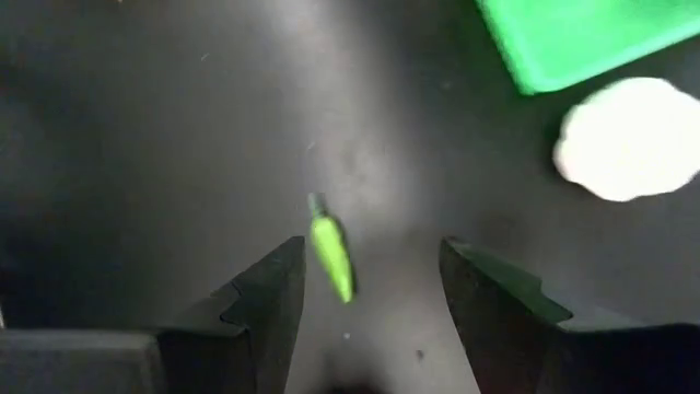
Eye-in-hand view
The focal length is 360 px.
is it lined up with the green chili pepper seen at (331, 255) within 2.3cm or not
No.

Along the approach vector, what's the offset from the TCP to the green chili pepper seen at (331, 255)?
92mm.

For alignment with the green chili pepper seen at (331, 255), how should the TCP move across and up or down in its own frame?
Left by 20mm, down by 53mm.

